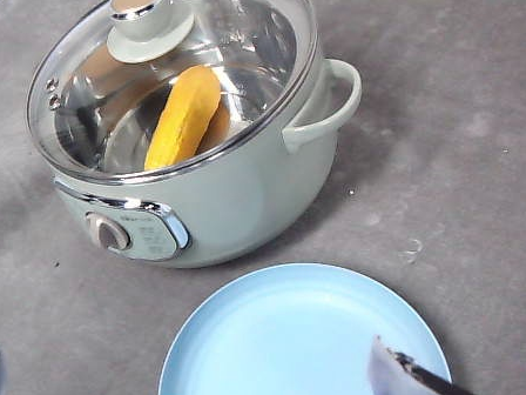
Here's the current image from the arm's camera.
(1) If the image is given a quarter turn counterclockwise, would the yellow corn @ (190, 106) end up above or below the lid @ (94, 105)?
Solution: above
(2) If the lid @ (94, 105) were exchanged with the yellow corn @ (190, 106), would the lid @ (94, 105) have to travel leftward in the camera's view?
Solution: no
